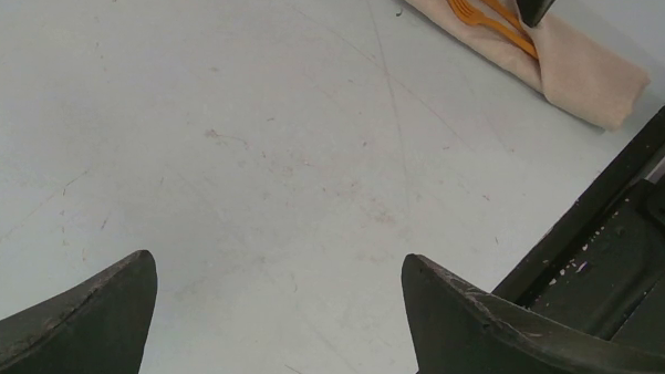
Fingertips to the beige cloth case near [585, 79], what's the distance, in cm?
Roughly 44.1 cm.
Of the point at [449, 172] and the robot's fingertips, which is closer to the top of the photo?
The point at [449, 172].
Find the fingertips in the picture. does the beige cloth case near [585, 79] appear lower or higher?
Higher.
